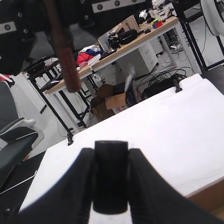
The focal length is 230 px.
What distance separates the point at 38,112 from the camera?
3.747m
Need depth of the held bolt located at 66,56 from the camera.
0.128m
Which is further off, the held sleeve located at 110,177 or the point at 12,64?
the point at 12,64
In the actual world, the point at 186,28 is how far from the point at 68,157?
1.666m
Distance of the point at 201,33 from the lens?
3.407m
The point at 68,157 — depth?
0.725m
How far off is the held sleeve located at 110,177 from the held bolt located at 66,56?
0.069m
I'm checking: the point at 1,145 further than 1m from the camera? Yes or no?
yes
